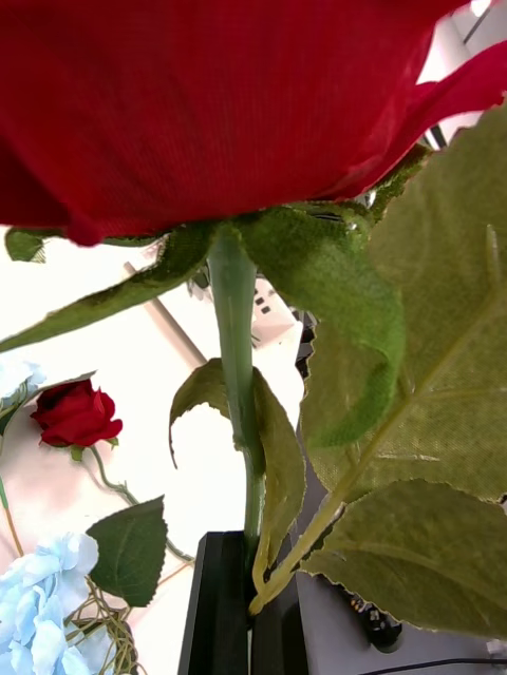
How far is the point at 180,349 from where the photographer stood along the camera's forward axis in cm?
72.6

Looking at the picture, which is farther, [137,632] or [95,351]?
[95,351]

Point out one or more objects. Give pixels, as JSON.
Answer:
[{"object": "red rose", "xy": [211, 107]}]

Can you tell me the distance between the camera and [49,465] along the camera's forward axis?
42.9 cm

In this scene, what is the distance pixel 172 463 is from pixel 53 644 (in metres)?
0.289

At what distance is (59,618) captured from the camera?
31.0 centimetres

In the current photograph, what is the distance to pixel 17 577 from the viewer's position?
1.099 ft

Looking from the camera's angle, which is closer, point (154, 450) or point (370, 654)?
point (154, 450)

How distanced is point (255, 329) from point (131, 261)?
36.4cm

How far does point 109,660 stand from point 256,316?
729mm

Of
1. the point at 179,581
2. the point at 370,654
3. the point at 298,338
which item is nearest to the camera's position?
the point at 179,581

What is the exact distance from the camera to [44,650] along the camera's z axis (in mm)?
290

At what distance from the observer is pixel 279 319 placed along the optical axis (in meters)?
0.958

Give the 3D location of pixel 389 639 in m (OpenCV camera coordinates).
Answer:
(0.742, 1.630, 2.203)

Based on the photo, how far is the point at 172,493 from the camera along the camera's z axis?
552 mm

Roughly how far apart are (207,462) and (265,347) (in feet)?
1.203

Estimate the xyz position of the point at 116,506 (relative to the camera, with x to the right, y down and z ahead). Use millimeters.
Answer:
(-153, 193, 470)

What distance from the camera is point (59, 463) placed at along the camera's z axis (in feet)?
1.443
